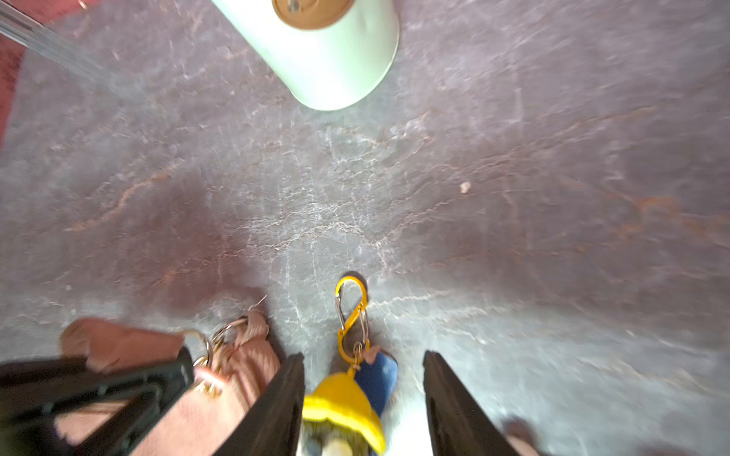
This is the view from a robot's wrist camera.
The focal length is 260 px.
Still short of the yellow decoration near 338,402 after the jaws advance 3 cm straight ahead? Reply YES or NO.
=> NO.
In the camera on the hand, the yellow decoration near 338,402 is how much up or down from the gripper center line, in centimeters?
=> 5.4 cm down.
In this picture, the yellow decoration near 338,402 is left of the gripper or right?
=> Left.
